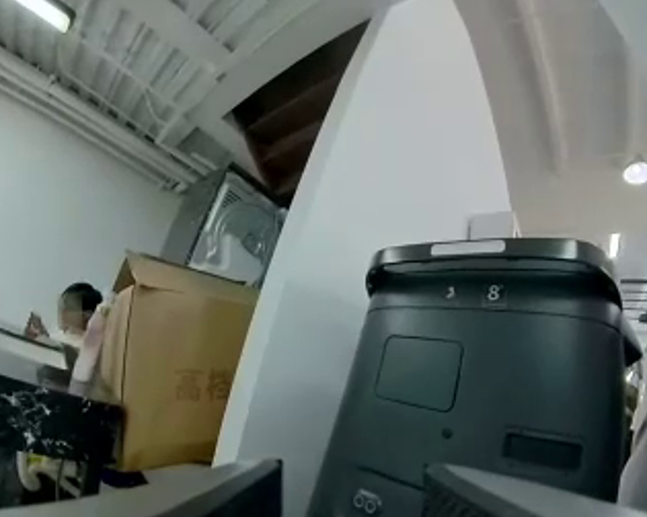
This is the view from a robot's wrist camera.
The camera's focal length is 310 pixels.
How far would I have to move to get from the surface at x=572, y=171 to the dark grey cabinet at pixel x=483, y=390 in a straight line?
The distance is about 21.4 ft.
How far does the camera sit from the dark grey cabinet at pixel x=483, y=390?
1.3 ft or so.
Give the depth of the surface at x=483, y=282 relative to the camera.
1.6 ft, roughly.
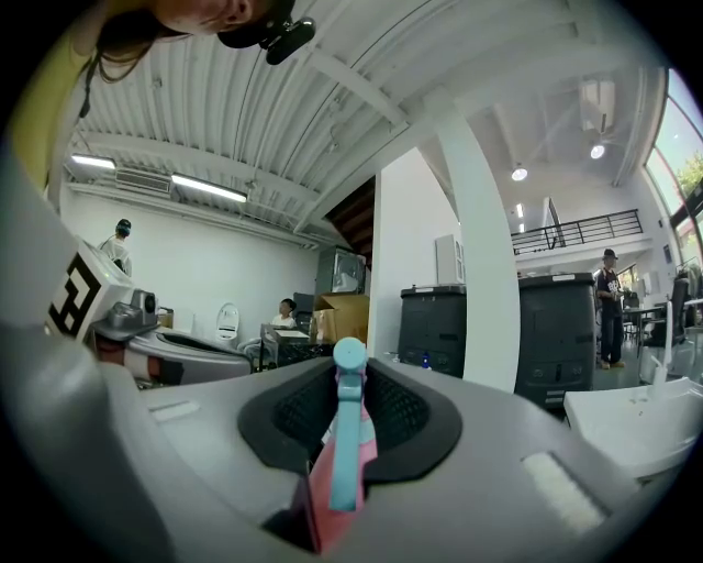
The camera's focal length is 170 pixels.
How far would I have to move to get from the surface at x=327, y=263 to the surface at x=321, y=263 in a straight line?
The distance is about 0.6 ft.
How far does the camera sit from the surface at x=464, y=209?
2.2 ft or so.
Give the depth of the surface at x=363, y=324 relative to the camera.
4.9 ft, roughly.
